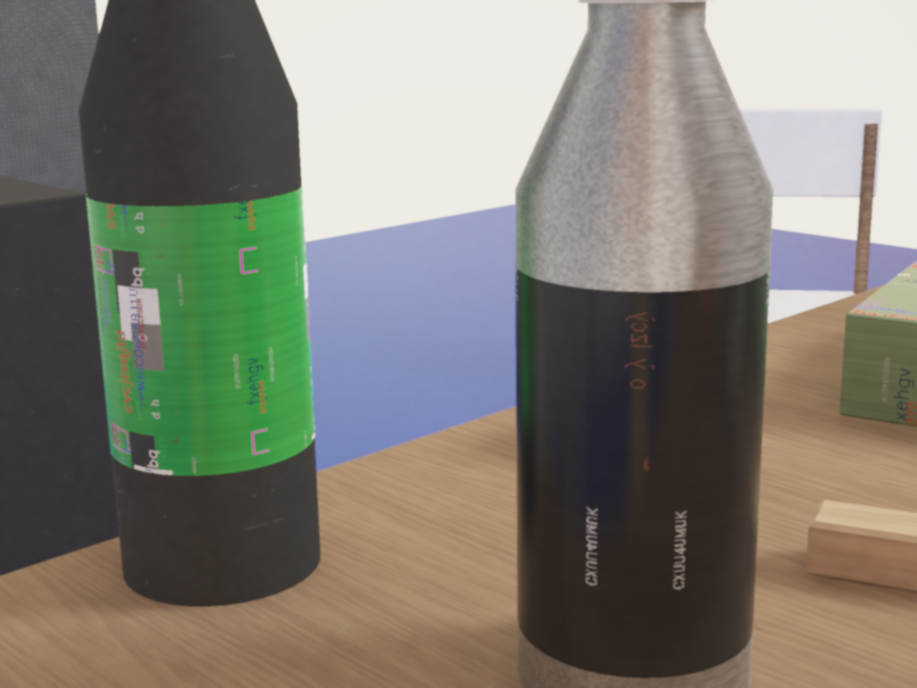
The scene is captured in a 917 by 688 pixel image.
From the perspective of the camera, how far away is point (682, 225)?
268 millimetres

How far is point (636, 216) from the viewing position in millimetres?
268

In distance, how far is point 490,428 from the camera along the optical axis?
51.0 centimetres

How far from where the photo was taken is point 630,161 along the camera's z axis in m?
0.269

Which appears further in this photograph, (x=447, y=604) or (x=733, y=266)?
(x=447, y=604)

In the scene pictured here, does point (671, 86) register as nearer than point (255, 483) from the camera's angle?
Yes

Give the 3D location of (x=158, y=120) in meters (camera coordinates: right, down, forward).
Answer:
(-0.077, -0.057, 0.330)

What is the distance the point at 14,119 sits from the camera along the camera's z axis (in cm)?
323.3

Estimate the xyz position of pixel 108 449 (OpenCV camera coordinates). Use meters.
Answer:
(-0.575, 0.173, 2.116)

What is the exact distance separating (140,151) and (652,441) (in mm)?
153

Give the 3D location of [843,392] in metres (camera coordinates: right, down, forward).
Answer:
(0.154, 0.019, 0.514)

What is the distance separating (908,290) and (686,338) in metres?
0.302

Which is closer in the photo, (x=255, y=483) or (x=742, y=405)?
(x=742, y=405)

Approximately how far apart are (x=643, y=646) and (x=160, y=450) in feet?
0.474

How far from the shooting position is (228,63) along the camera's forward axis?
1.102ft

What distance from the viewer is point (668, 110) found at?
0.887 ft

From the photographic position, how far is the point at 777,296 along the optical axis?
2.739 metres

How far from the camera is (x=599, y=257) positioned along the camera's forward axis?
0.895 feet

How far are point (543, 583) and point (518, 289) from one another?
70 millimetres

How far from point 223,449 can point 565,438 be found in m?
0.112

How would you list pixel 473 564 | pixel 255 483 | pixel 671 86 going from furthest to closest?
pixel 473 564 > pixel 255 483 > pixel 671 86

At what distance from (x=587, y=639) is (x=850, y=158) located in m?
2.553

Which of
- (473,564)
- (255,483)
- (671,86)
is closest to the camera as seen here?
(671,86)
